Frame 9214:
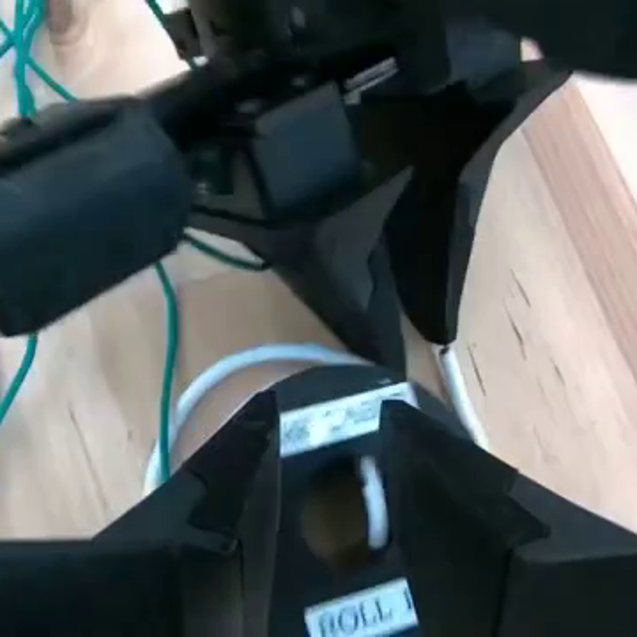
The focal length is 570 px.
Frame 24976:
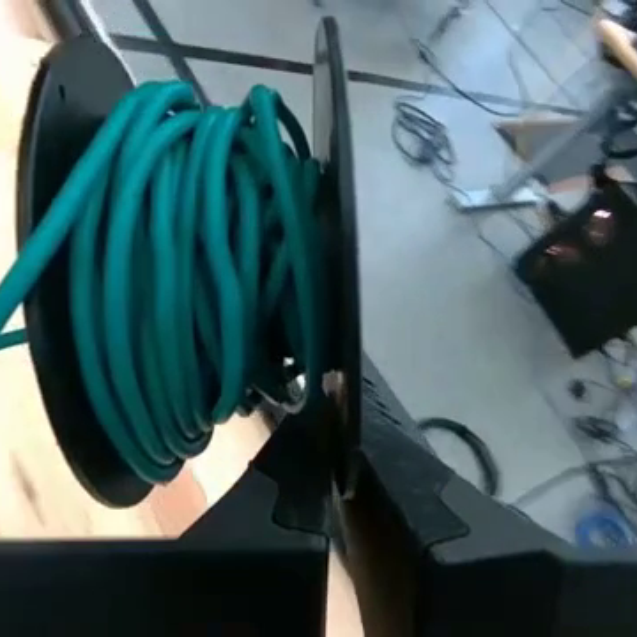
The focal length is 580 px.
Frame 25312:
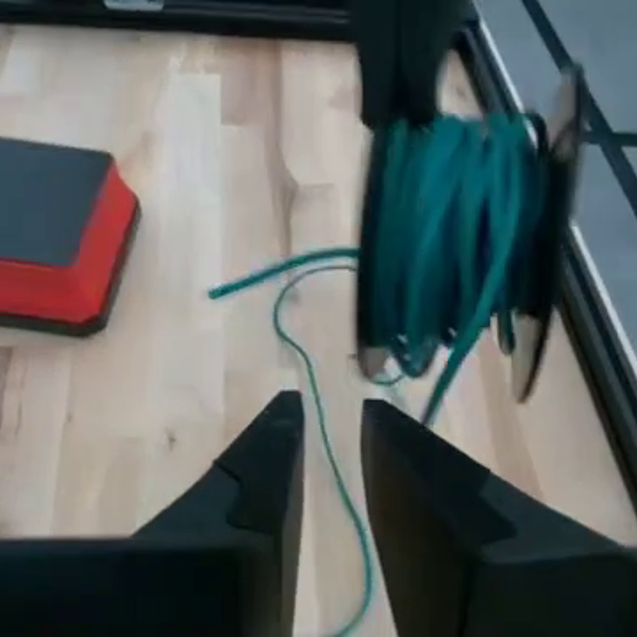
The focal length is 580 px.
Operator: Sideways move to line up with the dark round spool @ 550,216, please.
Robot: That's 0.041 meters right.
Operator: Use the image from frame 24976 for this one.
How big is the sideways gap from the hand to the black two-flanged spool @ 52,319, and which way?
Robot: 0.044 meters left to line up with the black two-flanged spool @ 52,319.
